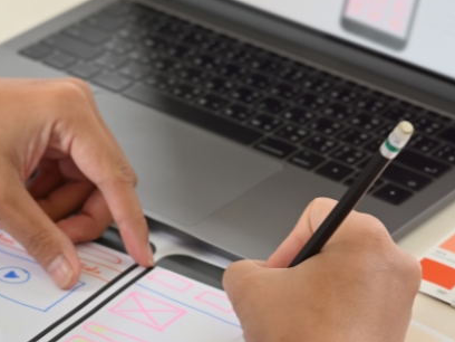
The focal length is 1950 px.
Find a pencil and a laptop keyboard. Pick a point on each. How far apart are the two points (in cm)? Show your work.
Pencil: pixel (356, 191), depth ≈ 91.4 cm
Laptop keyboard: pixel (255, 96), depth ≈ 111.1 cm
Gap across the image ≈ 6.4 cm
Depth gap = 111.1 - 91.4 = 19.7 cm
Total distance = √(gap across the image² + depth gap²) = √(6.4² + 19.7²) = 20.7 cm
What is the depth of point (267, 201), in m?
1.02
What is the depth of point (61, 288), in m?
0.96
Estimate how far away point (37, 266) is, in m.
0.98
